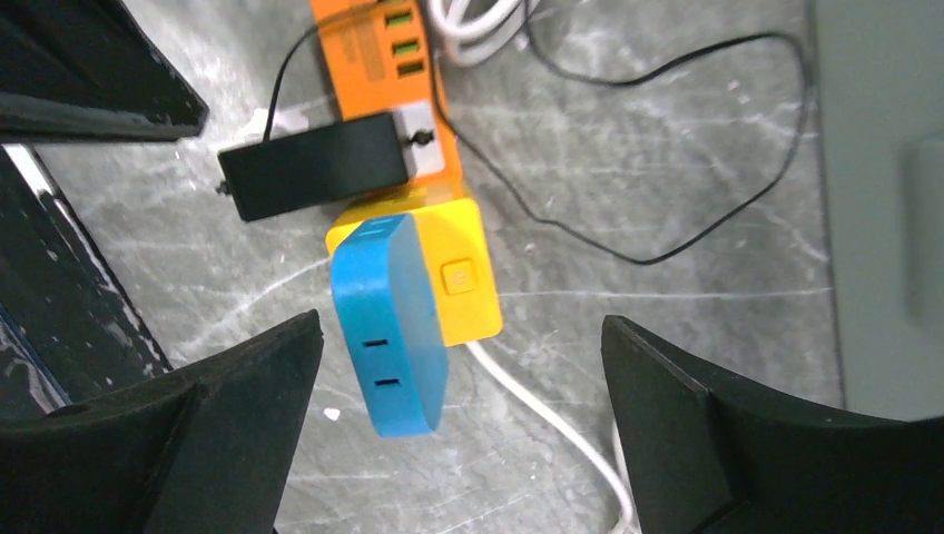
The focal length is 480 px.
> If a printed copy of the photo were rotated by 180 degrees once, where would the black adapter be, right or left?
right
> In top-left-origin pixel coordinates, would checking whether the y of the black adapter exceeds the y of the blue plug return true?
no
